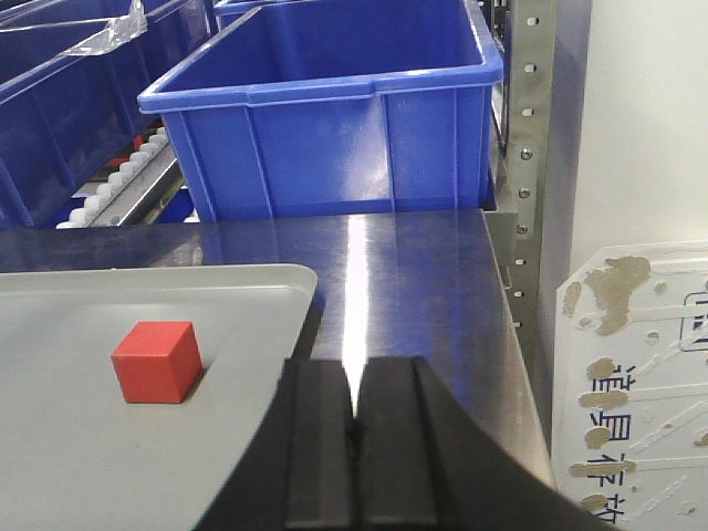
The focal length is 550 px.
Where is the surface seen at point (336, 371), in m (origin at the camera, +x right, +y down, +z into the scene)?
(-0.004, 0.024, 0.107)

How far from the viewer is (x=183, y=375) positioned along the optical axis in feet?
1.079

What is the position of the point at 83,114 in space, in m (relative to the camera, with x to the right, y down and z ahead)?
(-0.391, -0.188, 0.790)

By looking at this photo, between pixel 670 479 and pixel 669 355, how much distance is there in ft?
0.818

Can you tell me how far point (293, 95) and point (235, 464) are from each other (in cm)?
34.1

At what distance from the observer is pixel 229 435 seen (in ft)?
0.993

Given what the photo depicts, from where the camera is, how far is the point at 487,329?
373 millimetres

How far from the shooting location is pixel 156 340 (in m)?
0.326

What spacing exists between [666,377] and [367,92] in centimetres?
67.0

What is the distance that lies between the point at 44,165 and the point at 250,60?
31.9 cm

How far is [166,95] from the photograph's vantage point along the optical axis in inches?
21.00

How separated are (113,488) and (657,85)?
2.383 feet

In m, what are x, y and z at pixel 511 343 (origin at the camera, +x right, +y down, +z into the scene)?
(0.100, 0.063, 0.357)

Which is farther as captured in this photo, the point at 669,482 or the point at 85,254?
the point at 669,482

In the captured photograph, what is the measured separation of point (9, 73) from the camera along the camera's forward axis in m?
0.967

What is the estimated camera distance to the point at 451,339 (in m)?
0.367

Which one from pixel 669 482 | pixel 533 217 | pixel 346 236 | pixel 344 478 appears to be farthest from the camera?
pixel 669 482

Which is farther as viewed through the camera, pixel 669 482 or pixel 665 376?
pixel 669 482

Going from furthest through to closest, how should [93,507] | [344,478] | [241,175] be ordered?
[241,175]
[93,507]
[344,478]

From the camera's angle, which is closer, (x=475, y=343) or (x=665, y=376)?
(x=475, y=343)

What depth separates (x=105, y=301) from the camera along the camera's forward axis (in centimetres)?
44.7

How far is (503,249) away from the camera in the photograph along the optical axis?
23.35 inches

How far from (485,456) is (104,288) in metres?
0.447
